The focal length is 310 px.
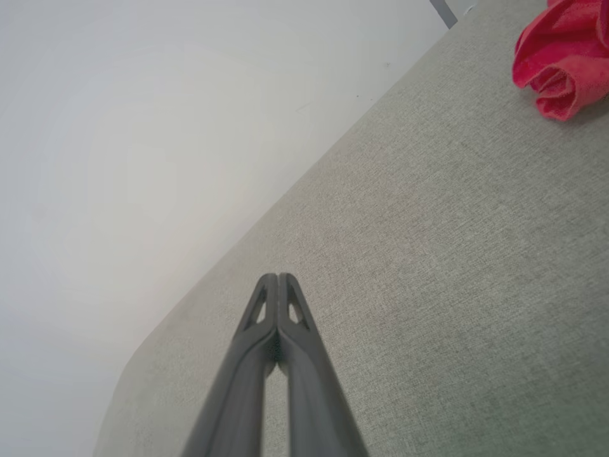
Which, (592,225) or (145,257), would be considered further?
(145,257)

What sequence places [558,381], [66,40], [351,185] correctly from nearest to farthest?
[558,381]
[351,185]
[66,40]

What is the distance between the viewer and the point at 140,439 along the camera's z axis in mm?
368

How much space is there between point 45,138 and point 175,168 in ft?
0.747

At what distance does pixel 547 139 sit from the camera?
0.183 m

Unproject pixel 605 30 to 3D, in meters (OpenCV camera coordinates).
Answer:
(0.146, -0.096, 0.155)

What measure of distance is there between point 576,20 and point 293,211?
273 millimetres

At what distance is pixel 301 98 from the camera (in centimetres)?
55.8

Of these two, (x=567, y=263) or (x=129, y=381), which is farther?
(x=129, y=381)

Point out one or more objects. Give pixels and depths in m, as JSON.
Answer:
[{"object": "garment", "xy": [586, 58], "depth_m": 0.161}]

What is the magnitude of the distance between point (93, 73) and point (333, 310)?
53.8 cm

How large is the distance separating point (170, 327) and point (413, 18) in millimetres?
636

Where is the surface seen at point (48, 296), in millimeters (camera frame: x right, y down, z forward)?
(-547, 146, 612)

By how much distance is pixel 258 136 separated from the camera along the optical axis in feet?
1.922

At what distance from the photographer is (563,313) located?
13.8 centimetres

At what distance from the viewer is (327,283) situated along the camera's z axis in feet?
0.827

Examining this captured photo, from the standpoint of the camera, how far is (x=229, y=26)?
48.0 cm

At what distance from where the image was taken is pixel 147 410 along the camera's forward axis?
0.395 metres
